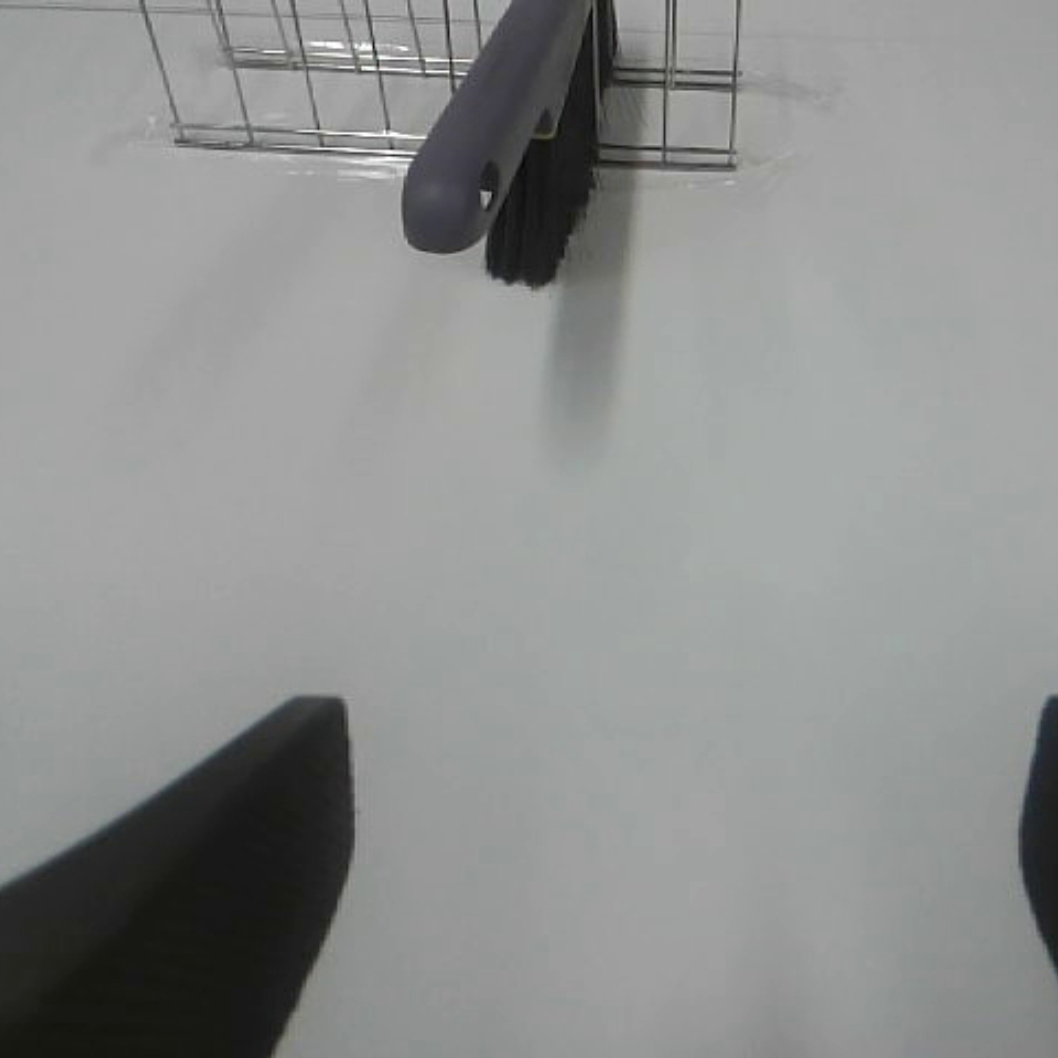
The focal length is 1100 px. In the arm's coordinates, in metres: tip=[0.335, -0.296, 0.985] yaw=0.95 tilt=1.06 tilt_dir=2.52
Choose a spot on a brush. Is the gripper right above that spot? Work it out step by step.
Brush: pixel (514, 133)
Spot straight below the gripper: below the image
Error right in the image ≈ -0.056 m
Error up in the image ≈ 0.292 m
Image right, in the arm's axes = (cos(yaw), sin(yaw)) = (cos(0.95), sin(0.95)) = (0.582, 0.813)
Image up, in the arm's axes = (-sin(yaw), cos(yaw)) = (-0.813, 0.582)
Move = error right × image right + error up × image up = -0.056 × (0.582, 0.813) + 0.292 × (-0.813, 0.582) = (-0.270, 0.124) m
Target = tip + move = (0.335, -0.296) + (-0.270, 0.124) = (0.065, -0.172) m
Length of the move = √((-0.270)² + 0.124²) = 0.297 m
Lined up (within 0.02 m)? 0.297 ≥ 0.02, so no
